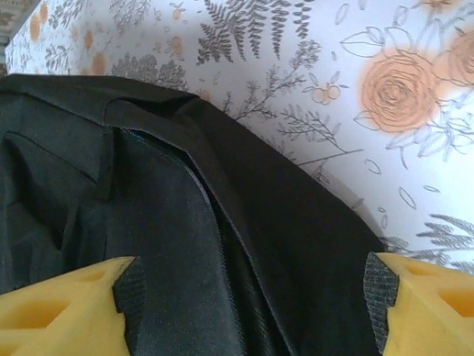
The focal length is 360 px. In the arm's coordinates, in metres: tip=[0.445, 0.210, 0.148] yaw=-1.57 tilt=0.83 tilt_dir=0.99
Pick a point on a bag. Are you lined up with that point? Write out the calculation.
Bag: at (102, 168)
Spot straight below the gripper: (418, 195)
Gap right in the picture ≈ -0.159 m
Gap up in the picture ≈ 0.013 m
Picture right, in the arm's axes = (cos(yaw), sin(yaw)) = (cos(-1.57), sin(-1.57)) = (0.001, -1.000)
Picture up, in the arm's axes = (-sin(yaw), cos(yaw)) = (1.000, 0.001)
Move = gap right * picture right + gap up * picture up = -0.159 * (0.001, -1.000) + 0.013 * (1.000, 0.001) = (0.013, 0.159) m
Target = tip + move = (0.445, 0.210) + (0.013, 0.159) = (0.458, 0.369) m
Length of the move = sqrt(0.013^2 + 0.159^2) = 0.160 m
Lined up (within 0.02 m)? 0.160 >= 0.02, so no
